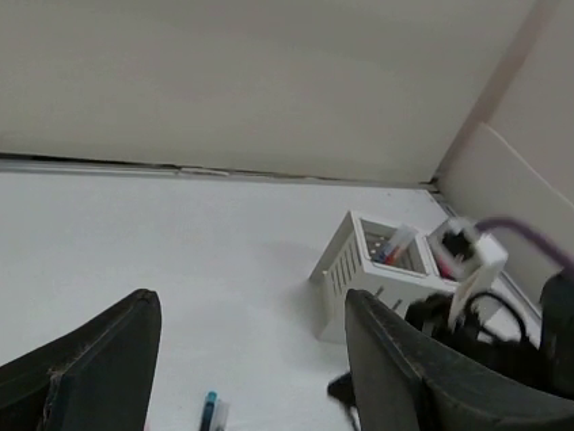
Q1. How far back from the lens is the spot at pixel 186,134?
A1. It's roughly 0.796 m from the lens.

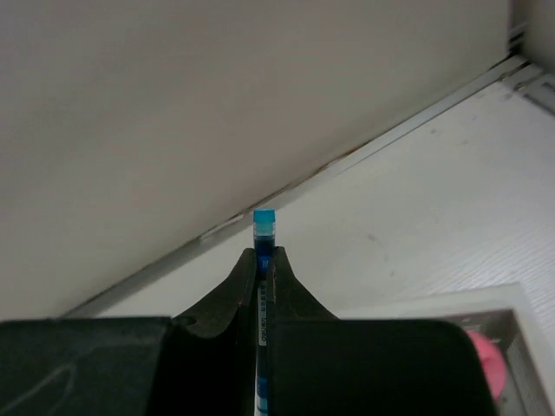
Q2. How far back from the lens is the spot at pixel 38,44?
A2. It's roughly 0.314 m from the lens.

